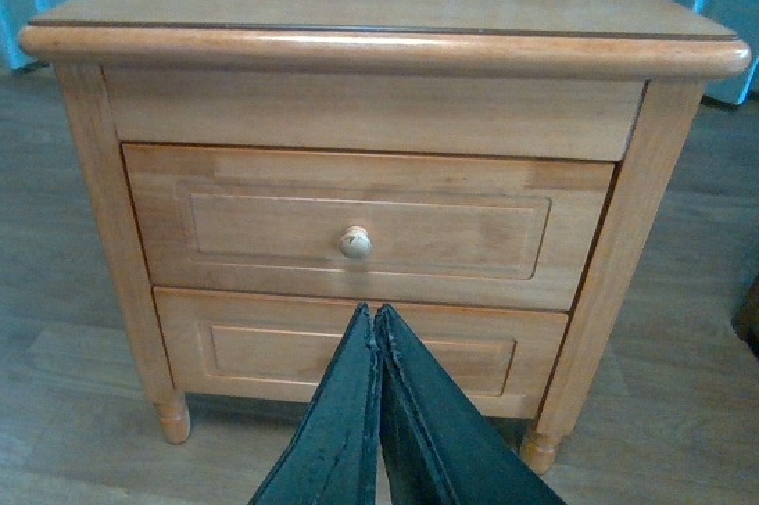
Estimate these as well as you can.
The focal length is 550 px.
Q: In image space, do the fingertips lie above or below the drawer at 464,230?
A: In the image, the fingertips are below the drawer at 464,230.
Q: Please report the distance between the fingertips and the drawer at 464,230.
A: About 35.5 cm from the drawer at 464,230.
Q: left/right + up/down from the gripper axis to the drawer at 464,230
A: Shift 10.9 cm to the right and 17.6 cm down.
